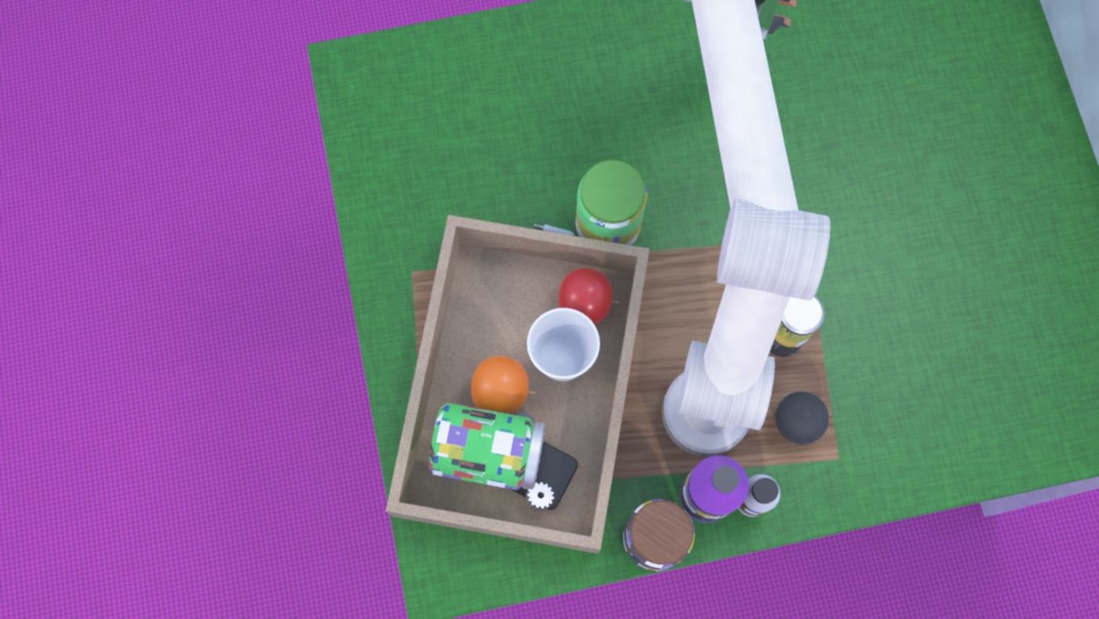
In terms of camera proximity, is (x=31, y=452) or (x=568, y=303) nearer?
(x=568, y=303)

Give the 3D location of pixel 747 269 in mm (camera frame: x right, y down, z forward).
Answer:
(190, -38, 1136)

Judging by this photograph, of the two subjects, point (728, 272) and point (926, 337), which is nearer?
point (728, 272)

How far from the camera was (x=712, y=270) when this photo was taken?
5.161 ft

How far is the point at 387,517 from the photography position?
2270mm

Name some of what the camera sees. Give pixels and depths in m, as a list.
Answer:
- bottle [760,496]: 1.399 m
- jar [611,203]: 1.458 m

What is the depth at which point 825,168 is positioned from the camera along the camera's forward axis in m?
1.61

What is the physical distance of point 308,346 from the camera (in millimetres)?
2357

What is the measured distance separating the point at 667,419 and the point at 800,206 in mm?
352

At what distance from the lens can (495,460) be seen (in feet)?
4.53

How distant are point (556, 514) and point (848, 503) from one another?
36.9 cm

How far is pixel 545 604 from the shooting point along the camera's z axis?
222.8cm

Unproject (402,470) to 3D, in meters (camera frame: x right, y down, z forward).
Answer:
(-0.177, 0.194, 1.430)

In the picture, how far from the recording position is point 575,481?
1.50m

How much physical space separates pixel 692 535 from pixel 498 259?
447mm

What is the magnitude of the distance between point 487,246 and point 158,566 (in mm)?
1102

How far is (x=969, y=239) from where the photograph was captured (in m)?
1.58
